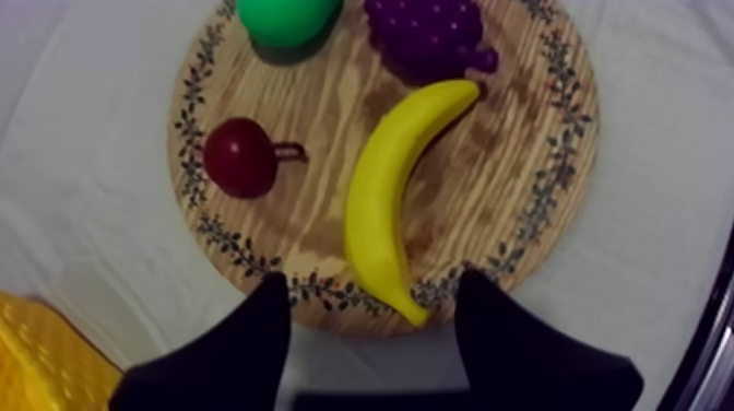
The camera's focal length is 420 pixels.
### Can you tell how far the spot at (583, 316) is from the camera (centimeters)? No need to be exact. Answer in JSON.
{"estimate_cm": 25}

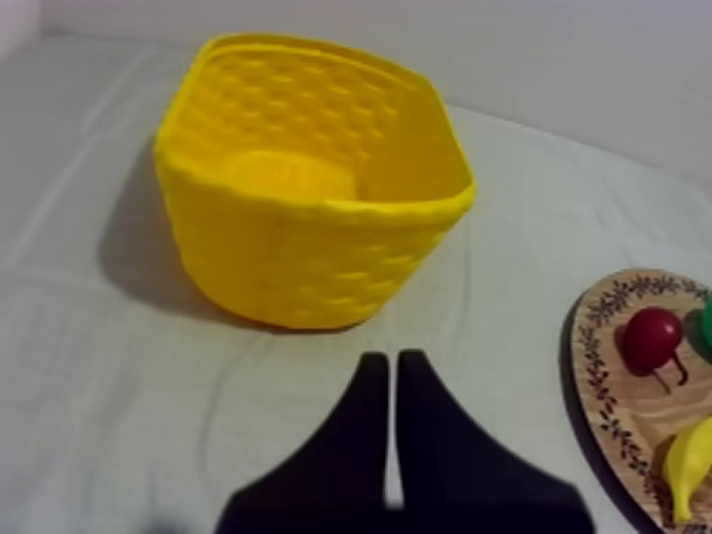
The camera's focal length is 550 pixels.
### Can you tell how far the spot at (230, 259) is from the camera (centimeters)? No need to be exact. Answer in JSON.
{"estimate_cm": 31}

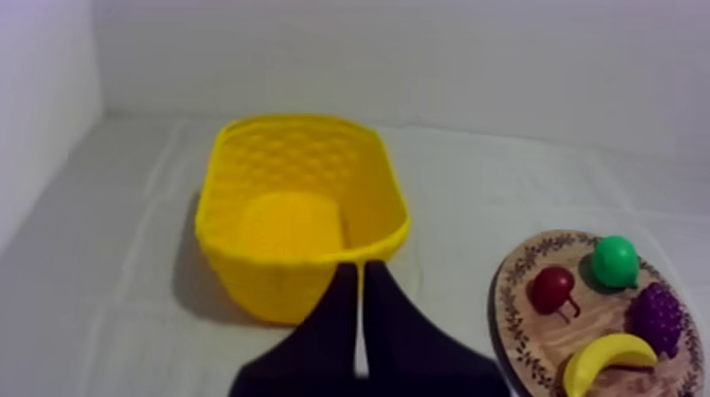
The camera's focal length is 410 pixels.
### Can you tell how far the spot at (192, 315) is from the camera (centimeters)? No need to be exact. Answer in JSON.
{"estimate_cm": 40}

